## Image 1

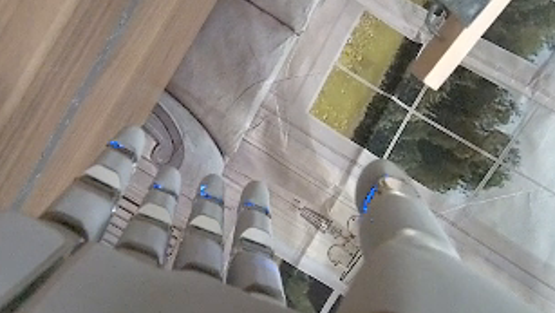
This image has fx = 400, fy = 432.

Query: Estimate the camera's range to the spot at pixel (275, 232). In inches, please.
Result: 23.7 in.
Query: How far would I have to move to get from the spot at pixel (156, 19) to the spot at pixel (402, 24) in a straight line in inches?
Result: 14.6 in.
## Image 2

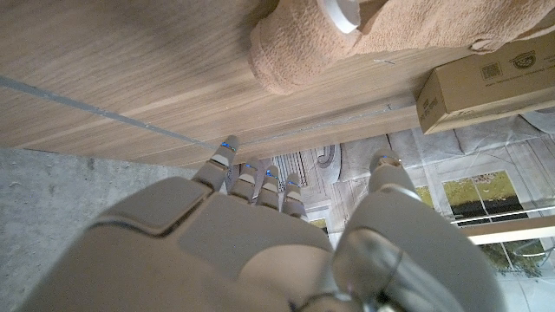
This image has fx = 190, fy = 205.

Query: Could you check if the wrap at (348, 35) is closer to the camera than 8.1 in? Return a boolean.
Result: True
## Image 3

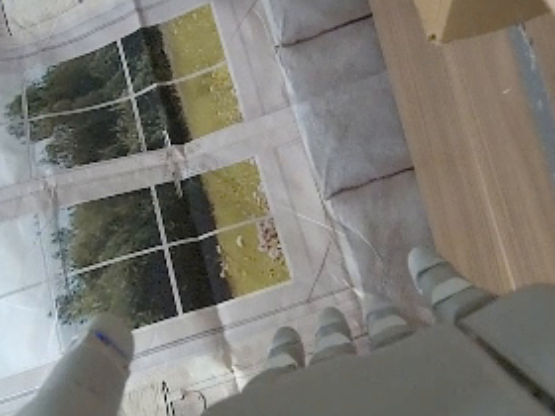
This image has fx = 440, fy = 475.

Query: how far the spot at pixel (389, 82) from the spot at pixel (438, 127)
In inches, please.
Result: 5.8 in.
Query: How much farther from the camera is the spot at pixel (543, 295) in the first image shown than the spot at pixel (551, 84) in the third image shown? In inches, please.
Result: 14.1 in.
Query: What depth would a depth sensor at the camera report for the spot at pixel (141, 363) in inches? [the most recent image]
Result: 17.8 in.
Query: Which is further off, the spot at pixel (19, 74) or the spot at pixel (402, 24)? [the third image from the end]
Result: The spot at pixel (402, 24).
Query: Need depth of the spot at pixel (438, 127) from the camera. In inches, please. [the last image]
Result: 16.2 in.
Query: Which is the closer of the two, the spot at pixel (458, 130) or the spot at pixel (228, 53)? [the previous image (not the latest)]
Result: The spot at pixel (228, 53).
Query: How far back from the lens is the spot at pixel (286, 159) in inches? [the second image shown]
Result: 30.3 in.
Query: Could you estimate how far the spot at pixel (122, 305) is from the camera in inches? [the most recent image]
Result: 18.4 in.
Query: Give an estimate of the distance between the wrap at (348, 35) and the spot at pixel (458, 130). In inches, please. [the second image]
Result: 28.0 in.
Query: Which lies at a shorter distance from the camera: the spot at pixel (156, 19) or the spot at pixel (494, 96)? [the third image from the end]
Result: The spot at pixel (156, 19).
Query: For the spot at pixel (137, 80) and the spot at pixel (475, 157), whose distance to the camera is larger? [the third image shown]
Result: The spot at pixel (137, 80).
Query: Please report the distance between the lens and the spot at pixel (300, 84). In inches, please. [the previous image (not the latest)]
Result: 6.1 in.
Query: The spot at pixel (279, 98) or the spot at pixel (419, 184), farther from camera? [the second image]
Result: The spot at pixel (419, 184).
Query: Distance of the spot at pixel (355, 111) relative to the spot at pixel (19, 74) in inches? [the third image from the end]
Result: 18.4 in.
